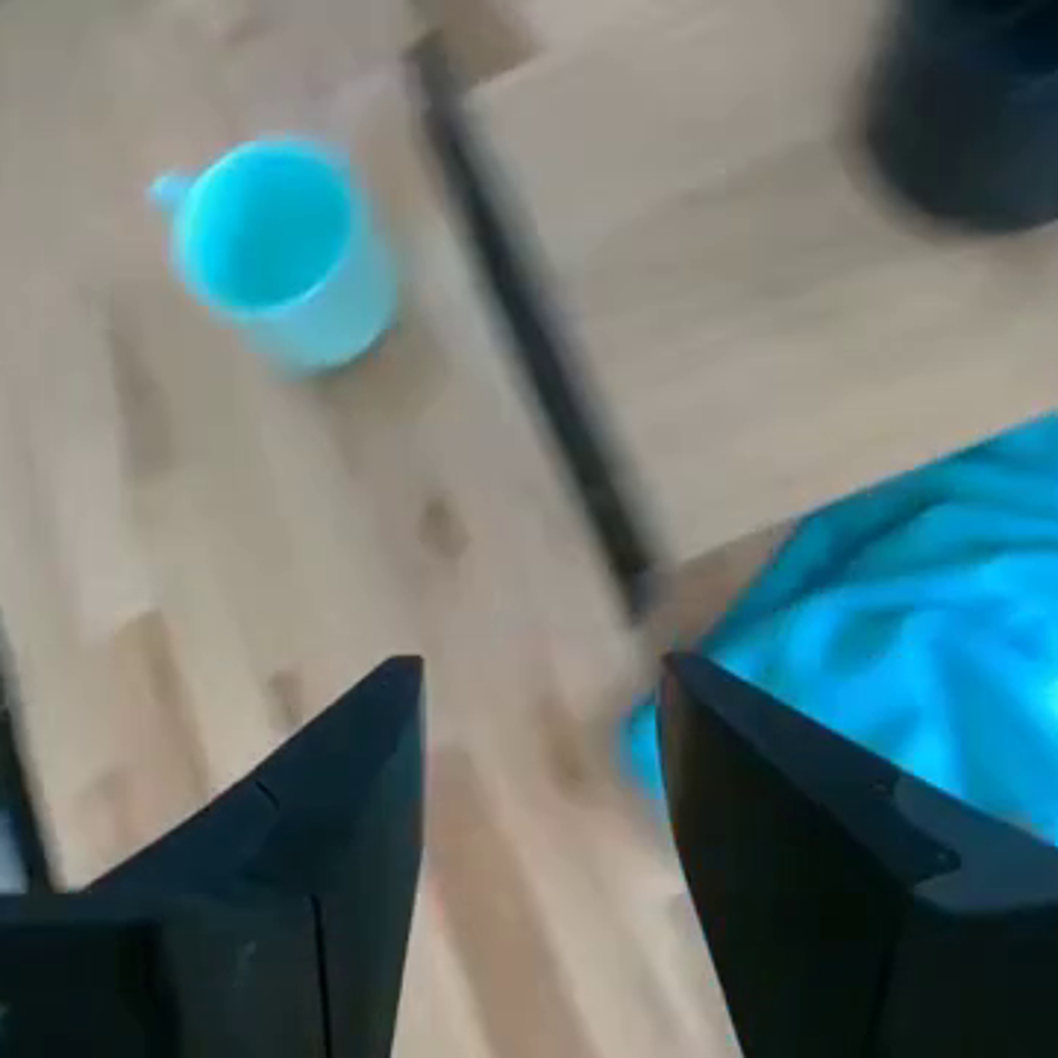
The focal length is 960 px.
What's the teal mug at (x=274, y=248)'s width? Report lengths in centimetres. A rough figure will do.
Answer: The true width of the teal mug at (x=274, y=248) is 9 centimetres.
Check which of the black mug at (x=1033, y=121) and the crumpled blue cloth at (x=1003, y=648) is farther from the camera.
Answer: Between the black mug at (x=1033, y=121) and the crumpled blue cloth at (x=1003, y=648), the more distant from the lens is the crumpled blue cloth.
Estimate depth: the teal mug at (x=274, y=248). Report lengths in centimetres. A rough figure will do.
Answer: The z-distance from the camera to the teal mug at (x=274, y=248) is 48 centimetres.
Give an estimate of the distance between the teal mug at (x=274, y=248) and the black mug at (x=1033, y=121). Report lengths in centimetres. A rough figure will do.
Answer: Measured point to point, the teal mug at (x=274, y=248) and the black mug at (x=1033, y=121) are 34 centimetres apart.
